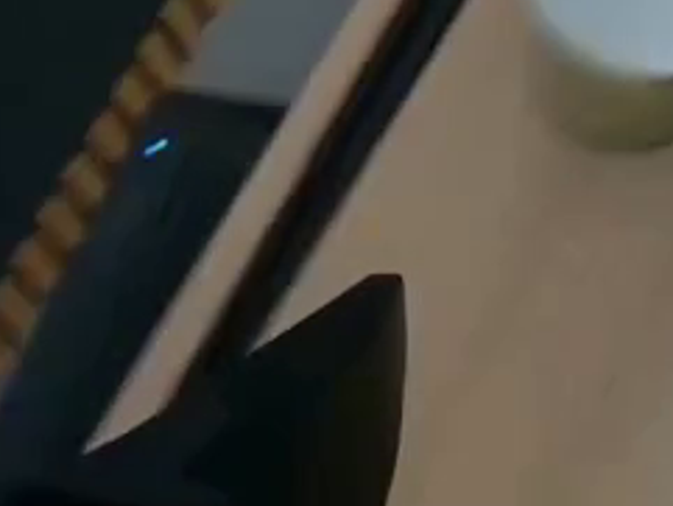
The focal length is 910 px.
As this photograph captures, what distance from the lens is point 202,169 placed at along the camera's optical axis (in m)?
0.743

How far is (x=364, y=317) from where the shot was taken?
9.3 cm

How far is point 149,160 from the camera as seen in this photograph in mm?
764

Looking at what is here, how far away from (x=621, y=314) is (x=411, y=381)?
72 millimetres

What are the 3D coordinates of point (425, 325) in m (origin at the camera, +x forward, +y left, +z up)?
(0.304, -0.030, -0.024)

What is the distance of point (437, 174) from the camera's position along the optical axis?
0.305m

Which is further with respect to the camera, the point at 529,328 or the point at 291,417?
the point at 529,328

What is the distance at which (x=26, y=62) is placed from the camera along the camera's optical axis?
1358 mm

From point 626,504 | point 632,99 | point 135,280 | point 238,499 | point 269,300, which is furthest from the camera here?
point 135,280

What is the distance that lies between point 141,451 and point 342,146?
0.890 ft

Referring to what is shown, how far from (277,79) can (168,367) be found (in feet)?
3.163

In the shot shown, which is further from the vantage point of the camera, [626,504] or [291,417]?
[626,504]

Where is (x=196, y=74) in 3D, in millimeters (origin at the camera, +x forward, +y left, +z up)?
(1302, 188, 250)

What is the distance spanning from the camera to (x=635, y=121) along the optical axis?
255 millimetres

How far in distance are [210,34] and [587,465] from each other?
1112 mm

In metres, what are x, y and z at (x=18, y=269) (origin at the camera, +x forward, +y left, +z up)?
(1.336, 0.418, -0.018)

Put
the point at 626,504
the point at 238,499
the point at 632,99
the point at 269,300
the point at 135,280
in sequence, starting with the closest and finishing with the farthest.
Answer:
the point at 238,499, the point at 632,99, the point at 626,504, the point at 269,300, the point at 135,280

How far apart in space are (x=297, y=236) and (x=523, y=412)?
102 millimetres

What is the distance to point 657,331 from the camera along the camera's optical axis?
285 millimetres

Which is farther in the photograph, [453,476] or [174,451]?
[453,476]

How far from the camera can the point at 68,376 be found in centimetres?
73.9

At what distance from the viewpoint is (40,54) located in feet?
4.442
